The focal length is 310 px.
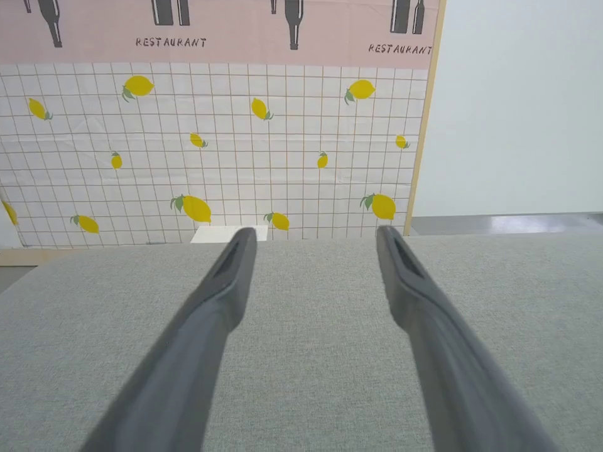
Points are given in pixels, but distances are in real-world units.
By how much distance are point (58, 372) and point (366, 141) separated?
840 mm

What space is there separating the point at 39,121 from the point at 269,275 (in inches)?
34.16

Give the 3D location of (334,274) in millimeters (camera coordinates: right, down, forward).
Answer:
(40, 60, 382)

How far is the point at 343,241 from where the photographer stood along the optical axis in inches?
18.52

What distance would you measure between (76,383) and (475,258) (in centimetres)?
45.5

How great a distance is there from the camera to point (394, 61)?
0.805 meters

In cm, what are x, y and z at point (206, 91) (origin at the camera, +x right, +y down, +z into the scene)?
(-25.4, -36.0, 80.9)

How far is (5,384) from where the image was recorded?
25.5 centimetres

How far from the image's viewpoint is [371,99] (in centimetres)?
84.5

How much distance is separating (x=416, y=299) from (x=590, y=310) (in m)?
0.365

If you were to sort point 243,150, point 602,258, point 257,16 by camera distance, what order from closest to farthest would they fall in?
point 602,258, point 257,16, point 243,150

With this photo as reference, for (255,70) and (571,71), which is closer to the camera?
(255,70)

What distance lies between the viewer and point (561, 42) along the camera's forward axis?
3.160 feet

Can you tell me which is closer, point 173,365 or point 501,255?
point 173,365

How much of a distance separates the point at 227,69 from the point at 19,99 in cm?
55.9

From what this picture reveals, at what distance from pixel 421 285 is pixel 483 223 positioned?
1.381 metres

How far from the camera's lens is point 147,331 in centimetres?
30.4

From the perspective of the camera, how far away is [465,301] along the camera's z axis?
32.9 cm

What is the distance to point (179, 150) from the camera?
0.876 m

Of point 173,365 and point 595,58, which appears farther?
point 595,58

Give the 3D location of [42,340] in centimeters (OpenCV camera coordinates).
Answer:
(-25.4, 11.3, 29.8)

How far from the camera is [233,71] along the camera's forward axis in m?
0.792

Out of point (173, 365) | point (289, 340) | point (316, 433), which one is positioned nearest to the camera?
point (173, 365)
